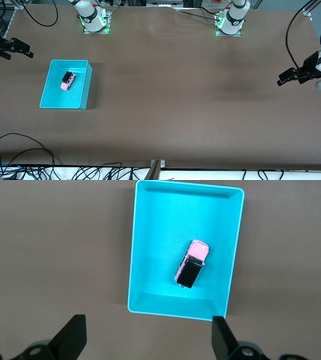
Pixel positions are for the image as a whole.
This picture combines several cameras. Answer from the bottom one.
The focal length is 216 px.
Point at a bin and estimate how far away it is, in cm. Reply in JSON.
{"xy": [132, 253], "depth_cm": 51.0}
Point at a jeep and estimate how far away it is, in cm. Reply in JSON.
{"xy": [191, 263], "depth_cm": 55.7}
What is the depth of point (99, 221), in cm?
59.7
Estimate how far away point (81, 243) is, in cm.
60.9
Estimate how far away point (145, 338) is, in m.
0.649
